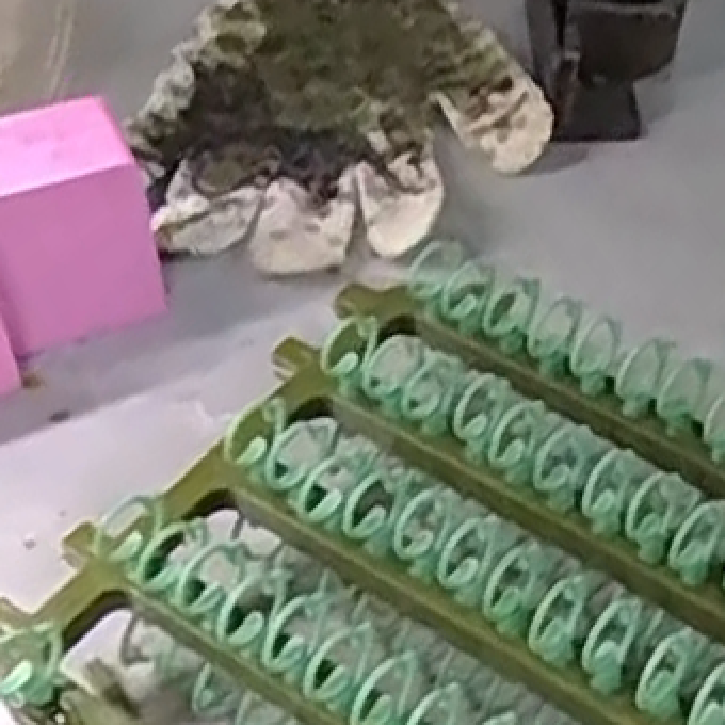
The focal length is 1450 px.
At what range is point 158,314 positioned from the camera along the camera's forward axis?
508 mm

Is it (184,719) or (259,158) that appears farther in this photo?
(259,158)

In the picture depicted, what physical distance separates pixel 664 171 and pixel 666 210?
2.2 centimetres

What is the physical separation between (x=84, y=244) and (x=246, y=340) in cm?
6.3

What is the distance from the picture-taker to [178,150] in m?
0.565

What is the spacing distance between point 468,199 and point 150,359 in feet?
0.452

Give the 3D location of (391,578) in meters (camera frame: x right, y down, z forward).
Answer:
(0.008, 0.057, 0.384)

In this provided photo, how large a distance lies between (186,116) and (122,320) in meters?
0.111

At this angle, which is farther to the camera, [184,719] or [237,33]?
[237,33]

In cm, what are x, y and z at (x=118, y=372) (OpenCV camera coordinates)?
(-8.0, 0.3, 49.1)

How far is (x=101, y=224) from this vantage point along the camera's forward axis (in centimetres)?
47.5

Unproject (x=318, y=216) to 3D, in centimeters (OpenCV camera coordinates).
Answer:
(-1.6, -5.3, 54.0)

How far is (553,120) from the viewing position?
561 millimetres

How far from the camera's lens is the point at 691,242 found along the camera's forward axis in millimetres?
545

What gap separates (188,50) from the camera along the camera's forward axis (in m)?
0.595

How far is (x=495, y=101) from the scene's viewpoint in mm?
577

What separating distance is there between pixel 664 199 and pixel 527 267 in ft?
0.238

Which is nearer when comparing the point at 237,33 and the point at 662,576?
the point at 662,576

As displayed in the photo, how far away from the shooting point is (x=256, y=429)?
1.330ft

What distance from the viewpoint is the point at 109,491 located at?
46.1 cm

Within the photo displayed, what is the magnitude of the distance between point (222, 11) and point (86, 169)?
0.560 feet
